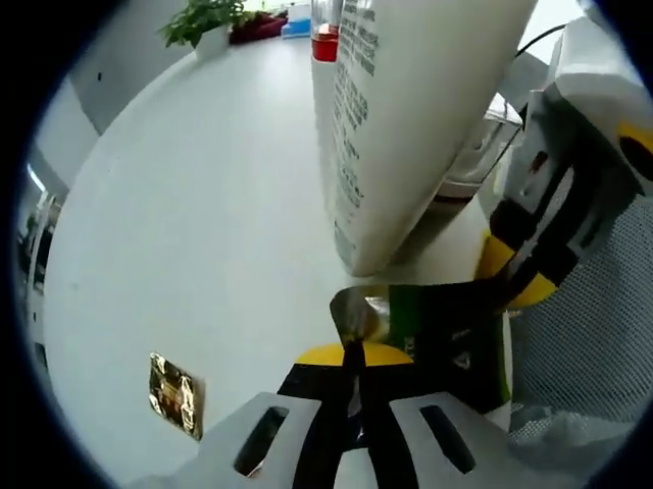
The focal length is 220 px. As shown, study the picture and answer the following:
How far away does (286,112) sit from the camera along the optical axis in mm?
217

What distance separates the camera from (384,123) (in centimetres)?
3.1

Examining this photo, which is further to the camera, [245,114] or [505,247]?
[245,114]

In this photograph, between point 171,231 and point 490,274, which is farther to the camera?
point 171,231

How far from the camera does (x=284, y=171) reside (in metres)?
0.178

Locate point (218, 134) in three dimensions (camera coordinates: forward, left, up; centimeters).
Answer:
(20.3, 15.8, 14.3)

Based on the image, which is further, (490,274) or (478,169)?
(490,274)

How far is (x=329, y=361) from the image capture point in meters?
0.085

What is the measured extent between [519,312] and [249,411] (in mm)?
202

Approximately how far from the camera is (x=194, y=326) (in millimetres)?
125

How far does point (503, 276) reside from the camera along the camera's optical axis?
108 millimetres

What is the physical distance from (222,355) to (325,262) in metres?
0.102

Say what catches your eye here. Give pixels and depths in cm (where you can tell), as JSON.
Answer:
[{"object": "sachet", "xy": [449, 326], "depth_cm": 13.2}, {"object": "potted plant", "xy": [204, 20]}, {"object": "tall white bottle", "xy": [408, 132]}, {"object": "small gold packet", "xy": [176, 392]}, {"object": "white table", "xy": [204, 224], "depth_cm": 15.7}]

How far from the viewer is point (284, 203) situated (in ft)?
0.543

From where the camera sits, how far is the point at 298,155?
187 mm

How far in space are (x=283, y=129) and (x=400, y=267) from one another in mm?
188

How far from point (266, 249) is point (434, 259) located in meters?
0.124

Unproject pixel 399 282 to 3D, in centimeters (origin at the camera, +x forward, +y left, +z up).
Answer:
(14.4, -3.6, -2.2)
